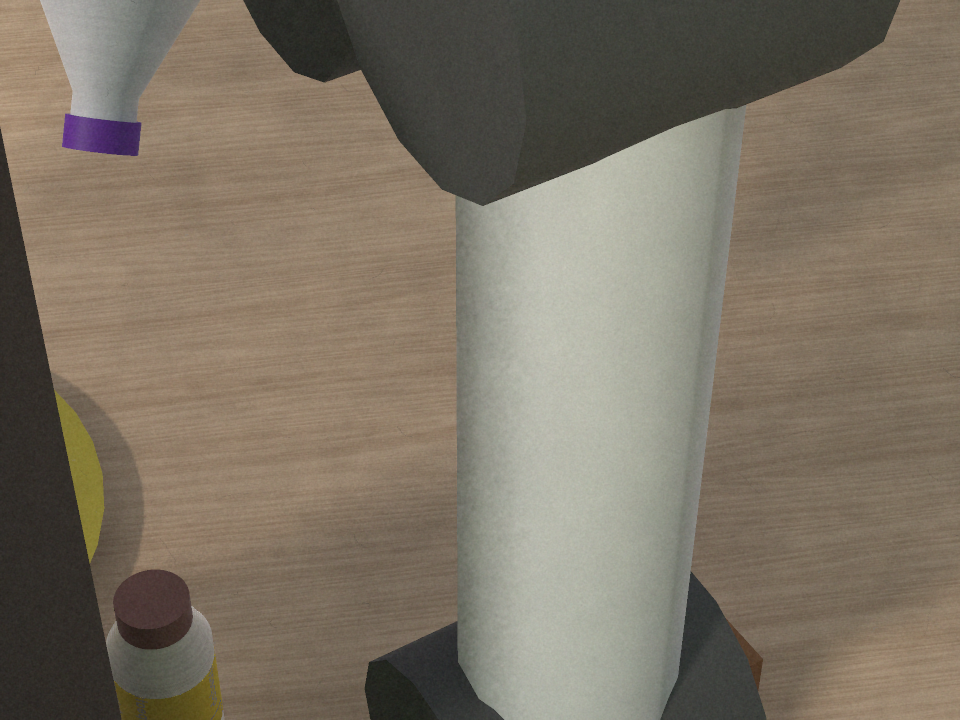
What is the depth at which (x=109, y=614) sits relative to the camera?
94.1 centimetres

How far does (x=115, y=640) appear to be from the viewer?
2.758ft

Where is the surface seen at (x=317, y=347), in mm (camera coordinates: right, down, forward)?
(-81, -6, 1061)

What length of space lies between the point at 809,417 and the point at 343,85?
355mm

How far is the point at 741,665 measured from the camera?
28.07 inches

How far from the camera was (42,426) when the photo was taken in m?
0.642

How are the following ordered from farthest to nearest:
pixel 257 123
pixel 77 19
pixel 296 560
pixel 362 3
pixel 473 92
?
pixel 257 123, pixel 296 560, pixel 77 19, pixel 362 3, pixel 473 92

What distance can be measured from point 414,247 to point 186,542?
0.742 feet

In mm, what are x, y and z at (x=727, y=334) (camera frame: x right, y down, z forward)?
(125, -13, 1067)

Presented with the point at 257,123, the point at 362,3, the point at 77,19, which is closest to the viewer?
the point at 362,3

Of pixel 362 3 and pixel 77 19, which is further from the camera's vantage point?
pixel 77 19

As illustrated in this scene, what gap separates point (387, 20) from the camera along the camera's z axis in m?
0.508

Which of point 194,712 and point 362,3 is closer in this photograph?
point 362,3

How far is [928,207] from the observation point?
1137 millimetres

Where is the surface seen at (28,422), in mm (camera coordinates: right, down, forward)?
(-134, 19, 627)

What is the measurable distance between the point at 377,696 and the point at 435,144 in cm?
28.6

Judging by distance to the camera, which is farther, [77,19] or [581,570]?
[77,19]

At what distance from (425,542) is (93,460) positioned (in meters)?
0.159

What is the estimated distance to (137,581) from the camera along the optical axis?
83.9 centimetres

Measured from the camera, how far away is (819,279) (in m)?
1.096

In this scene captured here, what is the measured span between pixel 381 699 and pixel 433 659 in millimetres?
40

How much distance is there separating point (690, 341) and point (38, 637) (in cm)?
23.0

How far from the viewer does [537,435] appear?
0.583 m
